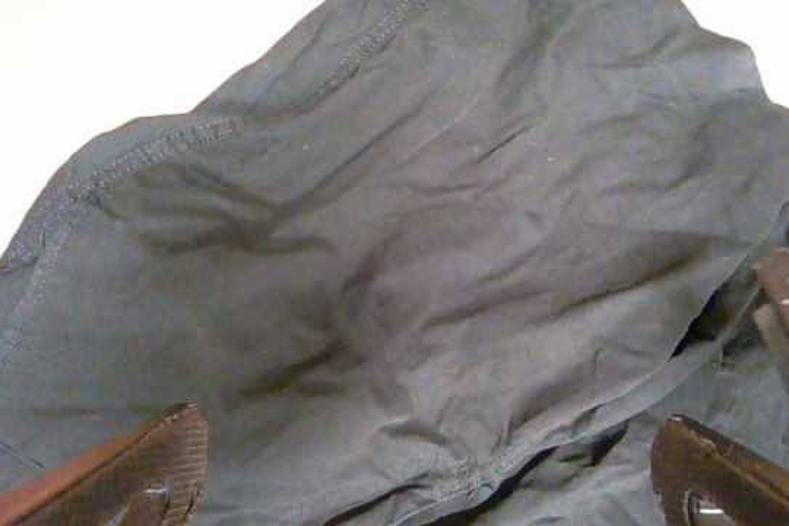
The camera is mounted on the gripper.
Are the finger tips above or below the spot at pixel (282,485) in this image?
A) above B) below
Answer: A
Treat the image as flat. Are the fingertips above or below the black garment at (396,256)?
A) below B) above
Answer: A
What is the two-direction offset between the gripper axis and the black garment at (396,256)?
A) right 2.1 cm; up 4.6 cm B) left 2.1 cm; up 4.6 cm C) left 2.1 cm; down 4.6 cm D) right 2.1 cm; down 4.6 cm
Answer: C
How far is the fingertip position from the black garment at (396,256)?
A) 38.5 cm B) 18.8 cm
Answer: B
